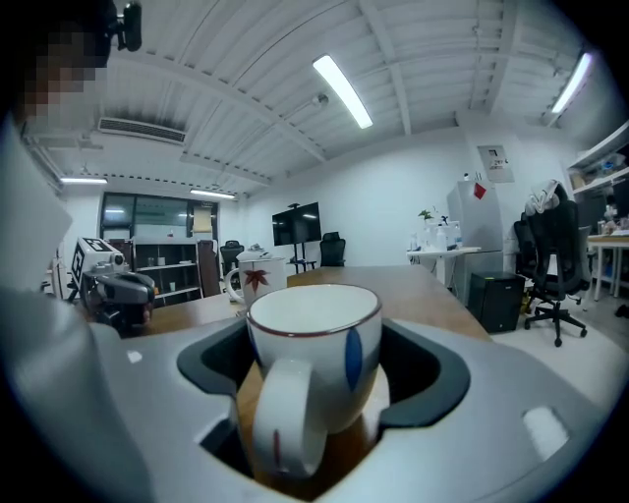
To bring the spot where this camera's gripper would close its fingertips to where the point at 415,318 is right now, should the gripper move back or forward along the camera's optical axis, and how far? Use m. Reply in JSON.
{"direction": "forward", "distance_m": 0.092}

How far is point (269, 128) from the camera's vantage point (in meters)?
2.038

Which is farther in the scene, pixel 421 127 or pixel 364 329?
pixel 421 127

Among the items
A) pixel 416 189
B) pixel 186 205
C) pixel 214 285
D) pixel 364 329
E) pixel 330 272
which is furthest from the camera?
pixel 186 205

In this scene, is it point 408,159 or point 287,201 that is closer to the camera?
point 408,159

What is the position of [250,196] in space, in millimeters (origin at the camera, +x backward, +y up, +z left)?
(-4621, 1721, 2252)

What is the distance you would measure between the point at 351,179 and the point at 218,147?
8.921ft

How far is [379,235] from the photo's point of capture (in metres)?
2.420

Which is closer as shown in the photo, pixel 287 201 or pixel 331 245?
pixel 331 245

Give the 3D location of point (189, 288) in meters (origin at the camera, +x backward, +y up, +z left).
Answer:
(-1.507, -0.518, 1.622)

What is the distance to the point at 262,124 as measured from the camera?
1.948 m

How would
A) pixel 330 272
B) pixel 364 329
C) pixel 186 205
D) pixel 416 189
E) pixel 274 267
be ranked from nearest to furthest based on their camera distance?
pixel 364 329 → pixel 274 267 → pixel 330 272 → pixel 416 189 → pixel 186 205

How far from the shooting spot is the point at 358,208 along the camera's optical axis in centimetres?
263.0

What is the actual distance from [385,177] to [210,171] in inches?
154.29

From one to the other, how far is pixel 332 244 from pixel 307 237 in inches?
20.58

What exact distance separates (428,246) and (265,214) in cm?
392.5

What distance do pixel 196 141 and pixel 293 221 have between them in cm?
249.7

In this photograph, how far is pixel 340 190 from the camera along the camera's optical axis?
282.1 cm

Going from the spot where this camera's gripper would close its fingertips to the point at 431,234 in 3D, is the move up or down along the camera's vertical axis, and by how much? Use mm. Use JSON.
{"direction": "up", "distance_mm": 177}

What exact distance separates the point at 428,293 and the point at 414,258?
2.179 metres

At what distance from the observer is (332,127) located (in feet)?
7.172

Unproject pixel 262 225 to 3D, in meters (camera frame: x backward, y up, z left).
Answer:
(-4.120, 0.647, 1.558)

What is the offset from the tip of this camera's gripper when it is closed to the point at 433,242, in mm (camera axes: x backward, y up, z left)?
(-1019, 103, -1057)

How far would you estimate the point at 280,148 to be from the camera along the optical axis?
2694 millimetres

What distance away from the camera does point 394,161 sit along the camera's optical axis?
2222mm

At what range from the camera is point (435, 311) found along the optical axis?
0.204 metres

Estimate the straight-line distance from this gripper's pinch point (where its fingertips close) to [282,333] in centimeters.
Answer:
5.7
